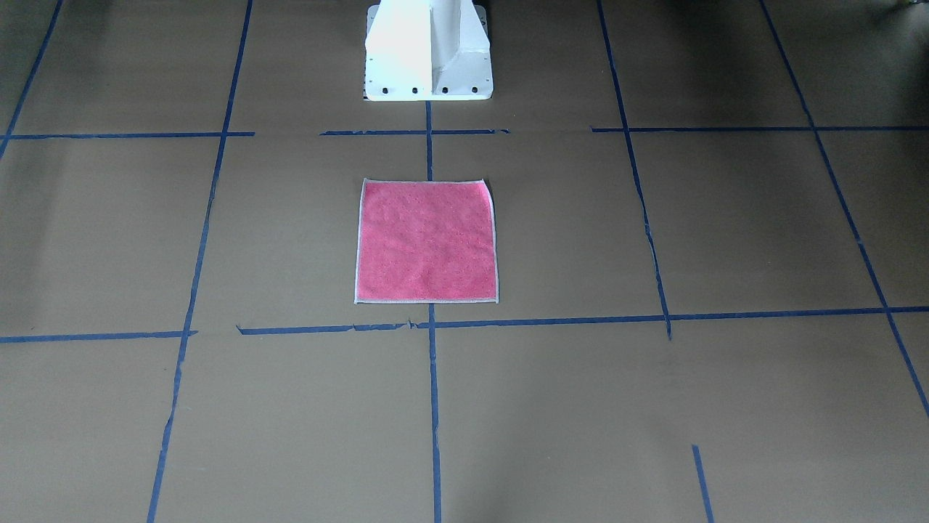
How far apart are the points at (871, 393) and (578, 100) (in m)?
0.739
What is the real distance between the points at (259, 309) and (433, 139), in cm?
45.6
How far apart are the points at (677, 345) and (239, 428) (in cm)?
71.1
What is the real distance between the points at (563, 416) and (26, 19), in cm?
135.5
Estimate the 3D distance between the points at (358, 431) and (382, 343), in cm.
13.9
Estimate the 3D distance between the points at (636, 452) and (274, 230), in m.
0.707
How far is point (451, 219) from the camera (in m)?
0.913
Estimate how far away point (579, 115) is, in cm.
103.0
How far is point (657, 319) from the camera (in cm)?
85.8
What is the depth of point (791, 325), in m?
0.863
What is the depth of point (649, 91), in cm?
107.1
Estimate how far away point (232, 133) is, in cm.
97.6
